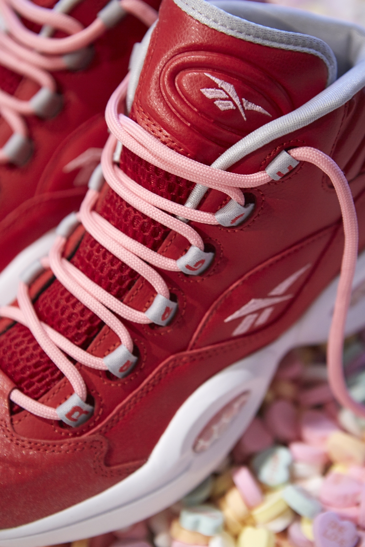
Operator: How long is the pastel candy heart near column 202, row 520 in reality (centimetres)?
Robot: It's about 1.4 cm long.
Operator: What is the longest dimension of the embroidered reebok logo near column 264, row 306 (centimetres)?
Robot: Estimated 3.4 cm.
Operator: Please give distance of the pastel candy heart near column 202, row 520 from the embroidered reebok logo near column 264, row 306. I need it in centimetres.
Robot: Around 7.4 cm, point to point.
Operator: How far is the embroidered reebok logo near column 264, row 306 from where the picture was taken (centimetres)?
Robot: 23.7 cm, roughly.
